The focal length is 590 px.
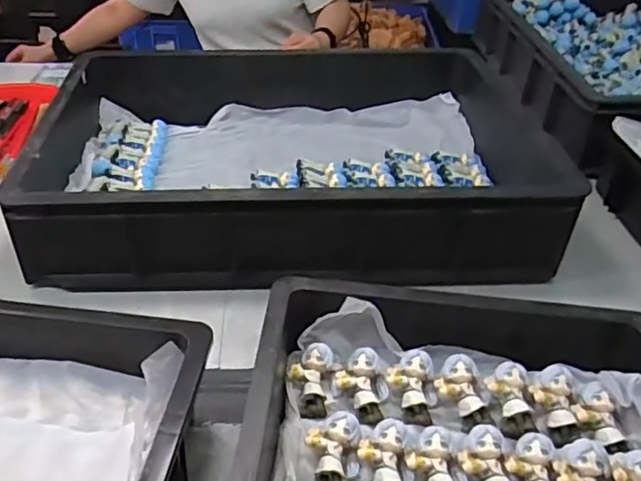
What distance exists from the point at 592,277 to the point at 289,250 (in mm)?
362

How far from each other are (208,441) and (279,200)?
0.234 metres

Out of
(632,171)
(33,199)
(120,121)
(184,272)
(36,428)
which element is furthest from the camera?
(120,121)

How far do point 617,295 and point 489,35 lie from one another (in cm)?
60.8

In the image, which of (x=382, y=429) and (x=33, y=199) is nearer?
(x=382, y=429)

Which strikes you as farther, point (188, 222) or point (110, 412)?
point (188, 222)

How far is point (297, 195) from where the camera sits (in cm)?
58.5

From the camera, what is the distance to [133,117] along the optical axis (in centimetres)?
86.6

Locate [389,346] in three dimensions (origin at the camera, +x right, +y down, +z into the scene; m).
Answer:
(0.058, 0.091, 0.522)

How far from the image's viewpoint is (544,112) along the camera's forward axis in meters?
0.913

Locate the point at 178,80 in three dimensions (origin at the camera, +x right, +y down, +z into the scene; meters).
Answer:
(-0.214, -0.241, 0.875)

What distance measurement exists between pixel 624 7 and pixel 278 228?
0.889m

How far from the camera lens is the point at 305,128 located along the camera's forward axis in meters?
0.903

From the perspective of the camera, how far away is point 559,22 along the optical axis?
1.091 meters

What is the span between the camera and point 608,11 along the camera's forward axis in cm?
113.8

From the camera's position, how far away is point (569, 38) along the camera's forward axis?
102.5 centimetres

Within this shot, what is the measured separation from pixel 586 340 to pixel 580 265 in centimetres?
22.7

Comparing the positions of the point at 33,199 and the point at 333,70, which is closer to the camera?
the point at 33,199

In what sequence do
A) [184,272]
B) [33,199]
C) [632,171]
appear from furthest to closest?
[632,171]
[184,272]
[33,199]

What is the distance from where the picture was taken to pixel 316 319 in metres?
0.503

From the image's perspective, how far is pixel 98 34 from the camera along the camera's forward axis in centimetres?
140.5

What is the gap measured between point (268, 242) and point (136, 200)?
139 millimetres

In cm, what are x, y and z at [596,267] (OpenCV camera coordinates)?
(32.0, 3.1, 72.7)
